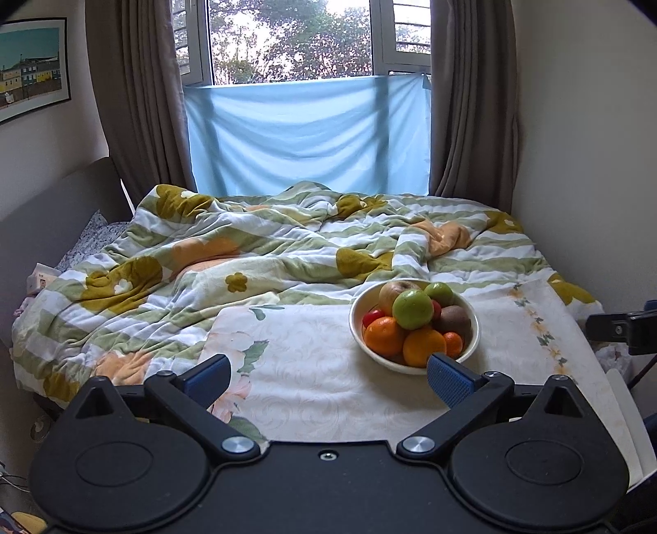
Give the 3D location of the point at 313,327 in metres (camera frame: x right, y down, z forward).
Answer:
(-0.025, 0.063, 0.476)

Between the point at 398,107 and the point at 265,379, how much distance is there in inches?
58.08

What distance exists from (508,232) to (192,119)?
5.318 feet

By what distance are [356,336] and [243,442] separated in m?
0.353

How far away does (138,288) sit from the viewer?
0.875 m

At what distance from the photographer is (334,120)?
1393 millimetres

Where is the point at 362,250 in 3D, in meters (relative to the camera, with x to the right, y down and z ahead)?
(0.113, -0.122, 1.019)

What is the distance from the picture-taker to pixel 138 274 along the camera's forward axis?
0.889 meters

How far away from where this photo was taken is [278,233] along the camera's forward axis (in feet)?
3.401

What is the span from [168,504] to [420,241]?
0.965 meters

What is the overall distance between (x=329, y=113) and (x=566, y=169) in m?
1.130

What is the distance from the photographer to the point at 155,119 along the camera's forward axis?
3.766 ft

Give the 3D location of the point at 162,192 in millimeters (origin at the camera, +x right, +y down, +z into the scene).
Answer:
(-668, -381, 1058)

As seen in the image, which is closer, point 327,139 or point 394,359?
point 394,359

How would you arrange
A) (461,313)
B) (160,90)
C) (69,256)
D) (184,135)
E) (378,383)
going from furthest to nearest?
(184,135) > (160,90) > (69,256) > (461,313) > (378,383)

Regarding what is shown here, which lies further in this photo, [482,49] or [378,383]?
[482,49]

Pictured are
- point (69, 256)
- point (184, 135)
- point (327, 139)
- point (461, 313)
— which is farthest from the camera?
point (327, 139)

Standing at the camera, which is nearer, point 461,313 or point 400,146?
point 461,313

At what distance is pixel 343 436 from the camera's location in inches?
12.88

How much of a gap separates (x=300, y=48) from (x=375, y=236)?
3.465 feet

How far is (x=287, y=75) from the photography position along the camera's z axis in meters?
1.258

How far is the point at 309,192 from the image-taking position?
1.329 meters

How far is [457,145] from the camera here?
126.6cm
